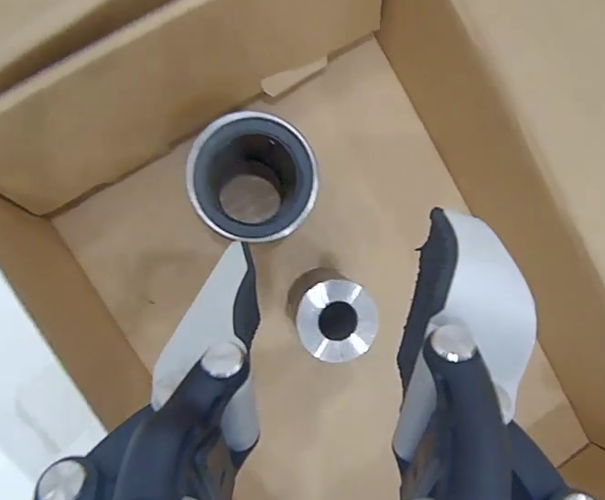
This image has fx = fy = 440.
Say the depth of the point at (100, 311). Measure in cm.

around 22.2cm

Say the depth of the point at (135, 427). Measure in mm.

around 83mm

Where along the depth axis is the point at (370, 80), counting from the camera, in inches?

around 9.2in

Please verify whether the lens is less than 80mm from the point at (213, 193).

no

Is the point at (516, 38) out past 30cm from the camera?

no

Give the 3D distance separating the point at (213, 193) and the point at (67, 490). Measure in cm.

around 12.5cm

